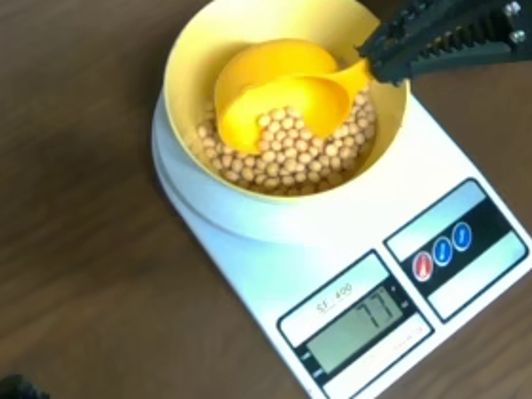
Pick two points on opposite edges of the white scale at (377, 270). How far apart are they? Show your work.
True span ≈ 15.2 cm
Opposite edges: (226, 280), (433, 120)
Span in pixels = sqrt((433 - 226)^2 + (280 - 120)^2) = 262 px
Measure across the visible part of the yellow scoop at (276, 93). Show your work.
True span ≈ 7.0 cm
Opposite edges: (217, 107), (369, 72)
Span in pixels = sqrt((369 - 217)^2 + (107 - 72)^2) = 156 px
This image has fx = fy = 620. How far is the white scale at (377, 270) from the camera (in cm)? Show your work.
Distance from the camera = focal length * true span / span in pixels = 620 * 15.2 / 262 = 36.0 cm
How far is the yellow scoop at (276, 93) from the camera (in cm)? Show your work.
Distance from the camera = focal length * true span / span in pixels = 620 * 7.0 / 156 = 27.8 cm
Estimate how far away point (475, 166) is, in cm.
38.4
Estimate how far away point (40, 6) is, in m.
0.405
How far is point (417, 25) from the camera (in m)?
0.252
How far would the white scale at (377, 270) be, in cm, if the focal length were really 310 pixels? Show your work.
Distance from the camera = focal length * true span / span in pixels = 310 * 15.2 / 262 = 18.0 cm
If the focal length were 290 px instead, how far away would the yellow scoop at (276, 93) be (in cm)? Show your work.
Distance from the camera = focal length * true span / span in pixels = 290 * 7.0 / 156 = 13.0 cm
